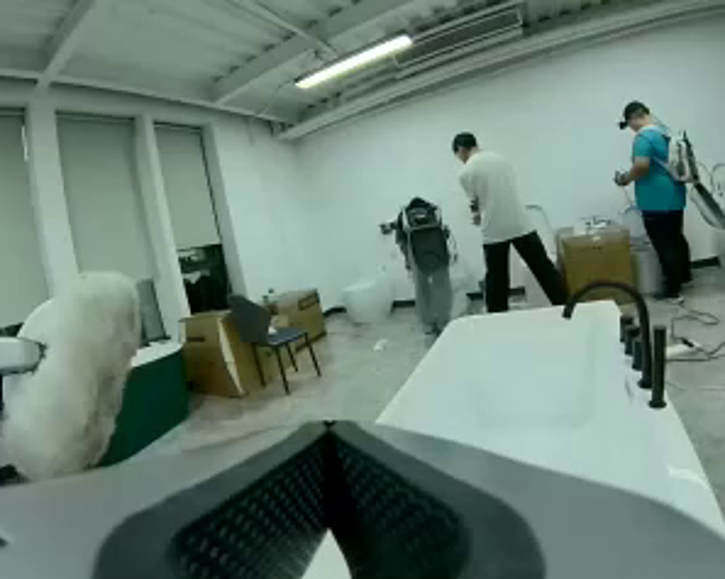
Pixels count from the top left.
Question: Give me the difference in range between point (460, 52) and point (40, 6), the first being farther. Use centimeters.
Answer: 169 cm

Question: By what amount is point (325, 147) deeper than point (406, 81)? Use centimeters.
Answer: 108 cm

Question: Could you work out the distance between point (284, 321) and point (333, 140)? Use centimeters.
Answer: 247 cm

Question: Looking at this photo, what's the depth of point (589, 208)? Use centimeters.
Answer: 339 cm

